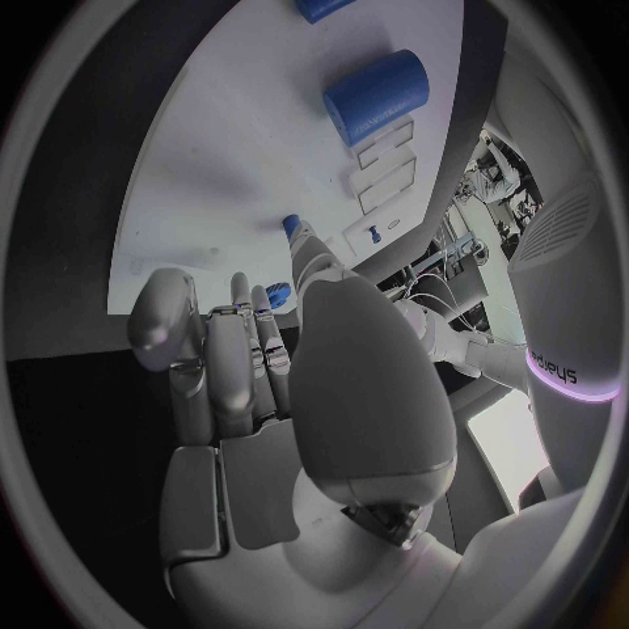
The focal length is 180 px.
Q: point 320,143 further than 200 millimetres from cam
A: no
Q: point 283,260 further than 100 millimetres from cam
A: yes
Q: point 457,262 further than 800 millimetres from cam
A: yes
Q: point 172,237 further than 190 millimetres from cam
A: no
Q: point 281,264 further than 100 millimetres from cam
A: yes
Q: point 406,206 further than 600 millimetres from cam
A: no
